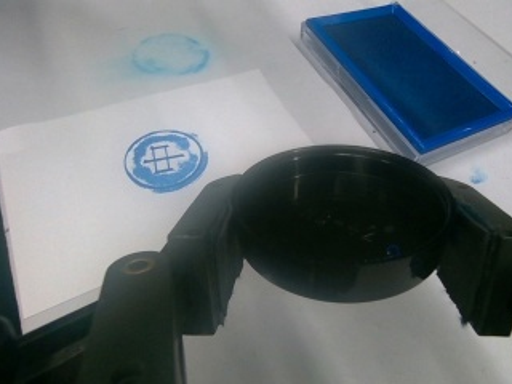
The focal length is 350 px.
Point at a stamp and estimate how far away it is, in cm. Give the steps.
Position in the image: (167, 156)
Edges: (129, 178), (199, 143)
Size in pixels = sqrt((199 - 129)**2 + (178 - 143)**2) = 78 px
Actual size ~ 4.0 cm
Depth = focal length * actual size / size in pixels = 350 * 4.0 / 78 = 17.9 cm
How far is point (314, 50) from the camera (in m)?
0.24
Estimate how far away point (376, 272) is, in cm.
7.4
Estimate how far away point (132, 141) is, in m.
0.19
